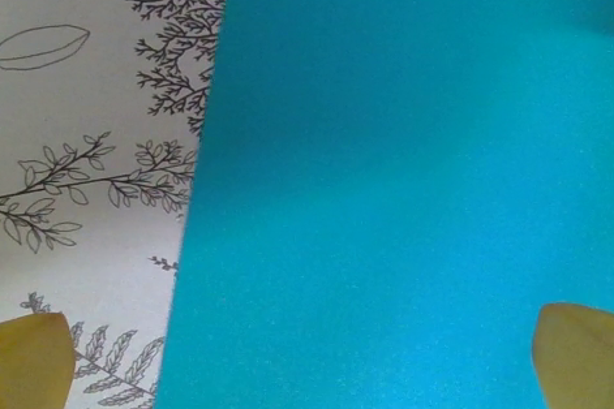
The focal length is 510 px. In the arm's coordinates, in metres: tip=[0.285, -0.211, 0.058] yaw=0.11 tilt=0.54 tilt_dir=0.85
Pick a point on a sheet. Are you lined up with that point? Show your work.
Sheet: pixel (432, 173)
Where the gripper would land: (235, 266)
Error right in the image ≈ 0.061 m
Error up in the image ≈ 0.019 m
Image right, in the arm's axes = (cos(yaw), sin(yaw)) = (cos(0.11), sin(0.11)) = (0.994, 0.110)
Image up, in the arm's axes = (-sin(yaw), cos(yaw)) = (-0.110, 0.994)
Move = error right · image right + error up · image up = 0.061 · (0.994, 0.110) + 0.019 · (-0.110, 0.994) = (0.059, 0.026) m
Goal = tip + move = (0.285, -0.211) + (0.059, 0.026) = (0.344, -0.185) m
Length of the move = √(0.059² + 0.026²) = 0.064 m
Lined up (within 0.02 m)? 0.064 ≥ 0.02, so no
